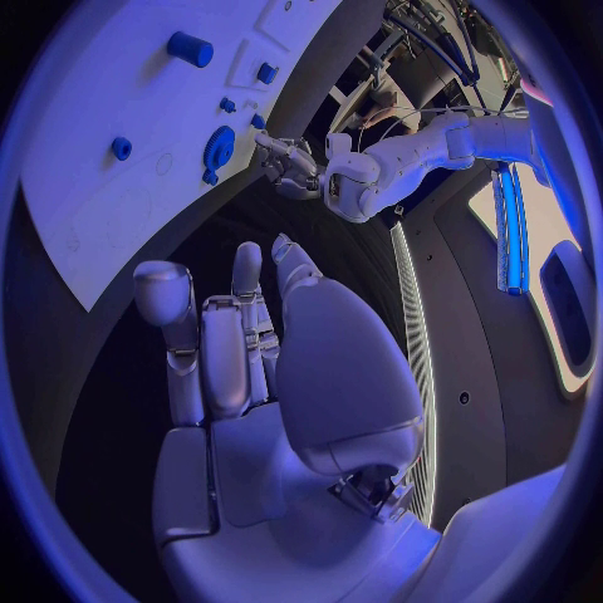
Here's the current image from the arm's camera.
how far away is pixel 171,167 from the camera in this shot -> about 0.15m
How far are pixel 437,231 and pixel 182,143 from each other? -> about 2.54m
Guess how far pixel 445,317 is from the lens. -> about 1.22m
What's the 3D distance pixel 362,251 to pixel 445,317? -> about 0.96m
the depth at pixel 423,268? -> about 1.67m
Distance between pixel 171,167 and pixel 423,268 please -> about 2.26m
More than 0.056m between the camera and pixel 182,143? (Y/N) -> Y
